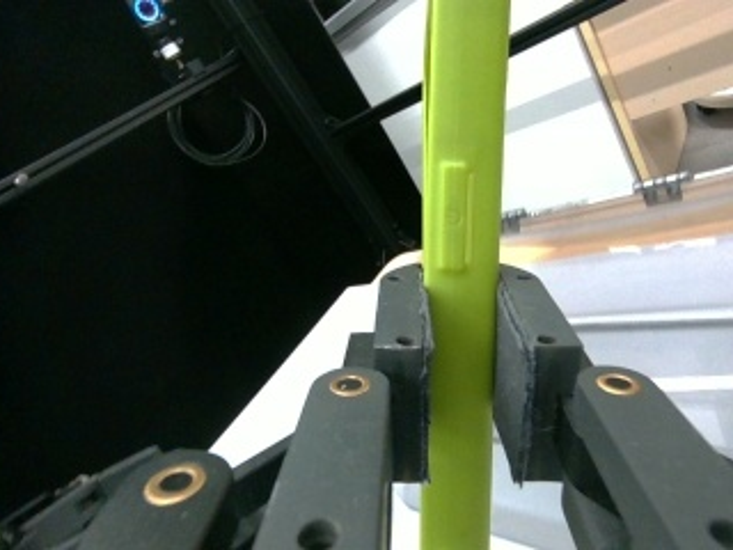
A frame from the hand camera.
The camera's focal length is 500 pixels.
1. What's the distance from my viewpoint to the thin case at [463, 138]?
3.3 inches.
2. Does the box at [731, 319] lie beyond 30 inches of the camera?
Nope.
3. Would the spot at pixel [608, 280] be more than 8 inches from the camera in this shot?
Yep.
4. How much more remote from the camera is the spot at pixel [271, 310] than the spot at pixel [17, 386]?
16.9 inches.
5. which is nearer, the spot at pixel [711, 326] or the spot at pixel [124, 44]
The spot at pixel [711, 326].
6. From where this photo was taken, how far away is the spot at pixel [145, 489]?
2.2 inches.
7. the spot at pixel [702, 35] further than 30 inches from cam
Yep.
